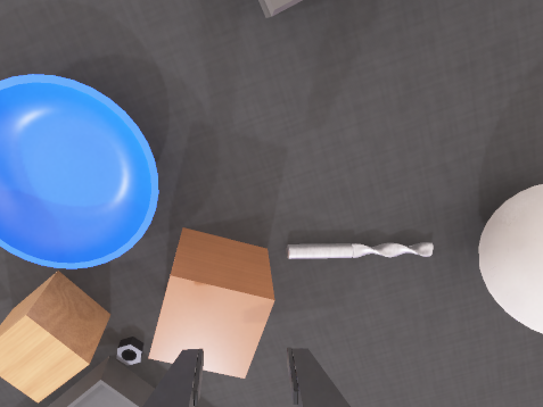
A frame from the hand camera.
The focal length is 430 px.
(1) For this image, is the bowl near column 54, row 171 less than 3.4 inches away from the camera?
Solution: No
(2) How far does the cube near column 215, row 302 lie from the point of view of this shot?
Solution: ~6.8 inches
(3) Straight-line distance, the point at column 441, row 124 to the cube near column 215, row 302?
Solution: ~5.0 inches
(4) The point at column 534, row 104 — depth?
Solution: ~7.7 inches
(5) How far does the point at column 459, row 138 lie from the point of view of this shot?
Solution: ~7.9 inches
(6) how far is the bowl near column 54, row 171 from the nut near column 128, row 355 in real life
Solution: ~4.3 inches
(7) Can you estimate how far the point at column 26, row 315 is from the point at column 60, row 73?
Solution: ~4.1 inches
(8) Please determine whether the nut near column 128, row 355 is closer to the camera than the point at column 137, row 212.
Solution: No
